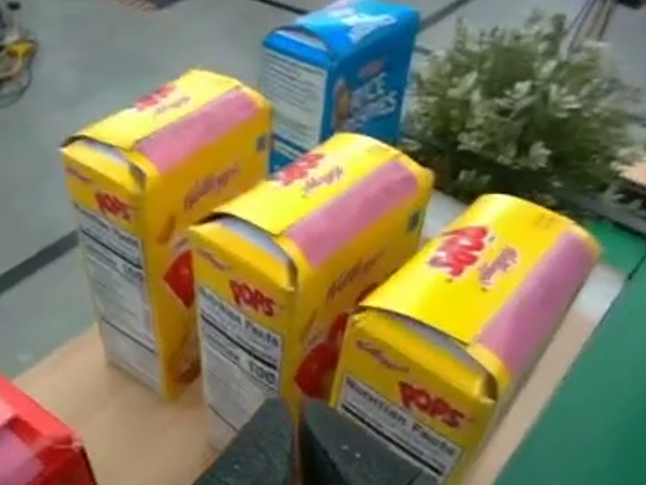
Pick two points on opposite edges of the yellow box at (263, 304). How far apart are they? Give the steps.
Physical size ≈ 10.7 cm
Edge pixels: (207, 398), (365, 136)
Size in the image = √((365 − 207)² + (398 − 136)²) = 306 px
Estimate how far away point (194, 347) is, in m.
0.259
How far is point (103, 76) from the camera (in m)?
2.597
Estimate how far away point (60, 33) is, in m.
2.896
